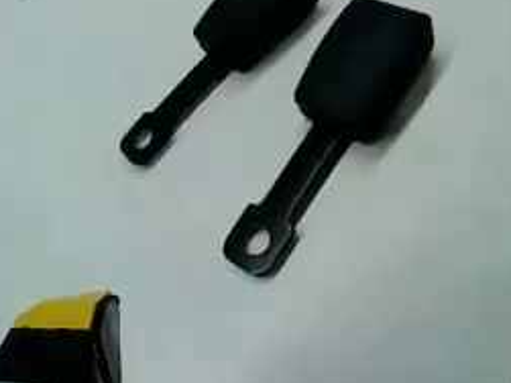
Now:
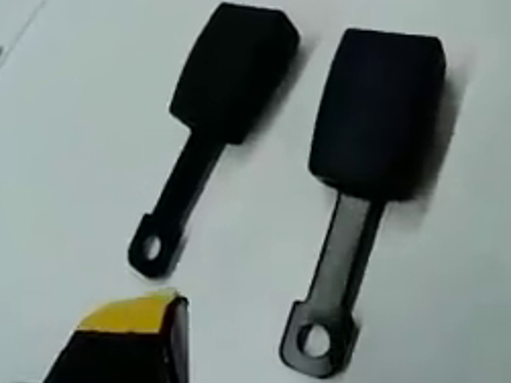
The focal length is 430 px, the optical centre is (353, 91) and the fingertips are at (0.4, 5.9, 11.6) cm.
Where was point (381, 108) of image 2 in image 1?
[367, 58]
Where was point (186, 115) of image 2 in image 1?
[204, 38]
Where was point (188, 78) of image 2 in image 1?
[214, 10]
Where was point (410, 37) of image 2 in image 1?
[406, 11]
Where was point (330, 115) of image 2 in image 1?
[322, 59]
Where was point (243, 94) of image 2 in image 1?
[257, 32]
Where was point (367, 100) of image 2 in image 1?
[357, 50]
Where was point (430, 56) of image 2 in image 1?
[420, 28]
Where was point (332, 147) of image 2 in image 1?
[317, 86]
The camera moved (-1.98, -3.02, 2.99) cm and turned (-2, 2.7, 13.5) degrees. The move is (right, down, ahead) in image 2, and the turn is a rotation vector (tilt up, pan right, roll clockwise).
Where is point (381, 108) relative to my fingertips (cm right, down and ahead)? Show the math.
Same point in image 1: (367, 58)
Lens distortion: small
With the camera's turn undone = (367, 58) rotated by (2, -2.7, -13.5) degrees = (337, 43)
Parallax in y = 43 − 108 = -65 px
Pixels from centre = 43 − 91 = -48 px
Depth = (focal length × move down − pixels from centre × move ahead) ÷ parallax = (430 × (-3.02) − (-48) × 2.99) ÷ (-65) = (-1298.6 − (-143.52)) ÷ (-65) = -1155.08 ÷ (-65) = 17.8 cm
Right of the camera = (x − centre x) × depth ÷ focal length = (381 − 353) × 17.8 ÷ 430 = 1.2 cm
Down from the camera = (y − centre y) × depth ÷ focal length = (108 − 91) × 17.8 ÷ 430 = 0.7 cm
From the fingertips = (right, down, depth) − fingertips = (1.2, 0.7, 17.8) − (0.4, 5.9, 11.6) = (0.8, -5.2, 6.2) cm
Is that point where the fingertips would close? no
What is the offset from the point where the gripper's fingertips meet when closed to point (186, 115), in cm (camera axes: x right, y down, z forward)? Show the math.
Same point in image 1: (204, 38)
Lens distortion: small
With the camera's turn undone = (204, 38) rotated by (2, -2.7, -13.5) degrees = (170, 61)
Parallax in y = 61 − 115 = -54 px
Pixels from centre = 61 − 91 = -30 px
Depth = (focal length × move down − pixels from centre × move ahead) ÷ parallax = (430 × (-3.02) − (-30) × 2.99) ÷ (-54) = (-1298.6 − (-89.7)) ÷ (-54) = -1208.9 ÷ (-54) = 22.4 cm
Right of the camera ≈ -9.2 cm
Down from the camera ≈ 1.3 cm
From the fingertips = (right, down, depth) − fingertips = (-9.2, 1.3, 22.4) − (0.4, 5.9, 11.6) = (-9.6, -4.6, 10.8) cm
Is that point where the fingertips would close? no
